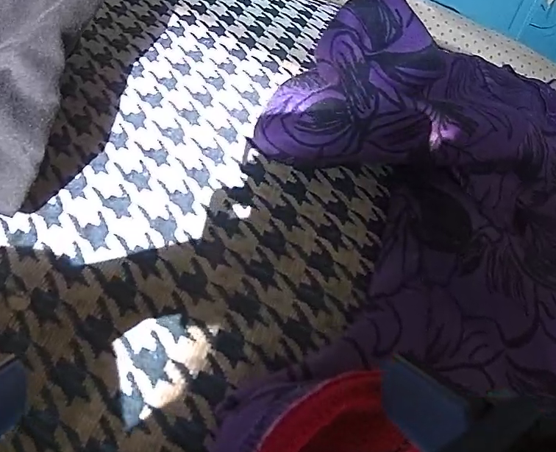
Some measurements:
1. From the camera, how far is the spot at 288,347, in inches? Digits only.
8.7
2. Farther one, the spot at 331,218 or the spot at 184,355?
spot at 331,218
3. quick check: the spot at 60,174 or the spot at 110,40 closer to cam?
spot at 60,174
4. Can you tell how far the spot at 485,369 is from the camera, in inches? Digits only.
8.8
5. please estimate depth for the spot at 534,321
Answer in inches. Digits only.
9.9
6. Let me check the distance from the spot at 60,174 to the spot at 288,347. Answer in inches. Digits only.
5.3
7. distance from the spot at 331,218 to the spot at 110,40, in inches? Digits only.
7.6
